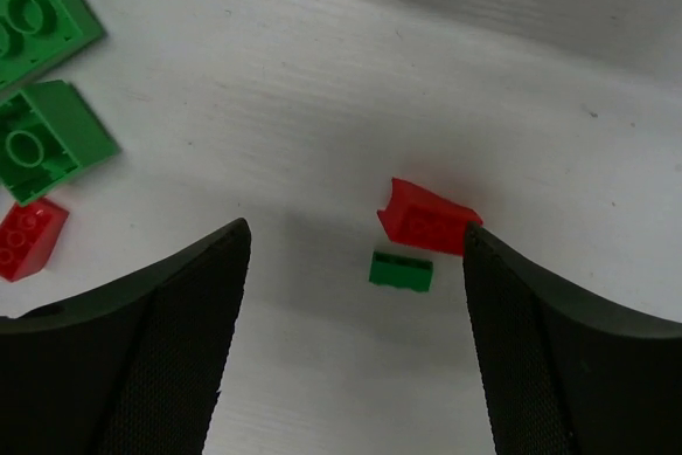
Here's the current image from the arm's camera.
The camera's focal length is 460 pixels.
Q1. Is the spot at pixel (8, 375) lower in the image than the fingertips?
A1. yes

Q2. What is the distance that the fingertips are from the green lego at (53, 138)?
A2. 111mm

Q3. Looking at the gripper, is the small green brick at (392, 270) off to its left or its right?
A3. right

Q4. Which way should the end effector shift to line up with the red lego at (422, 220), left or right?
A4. right

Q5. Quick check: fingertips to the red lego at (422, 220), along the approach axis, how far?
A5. 8mm

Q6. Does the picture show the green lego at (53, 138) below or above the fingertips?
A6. above

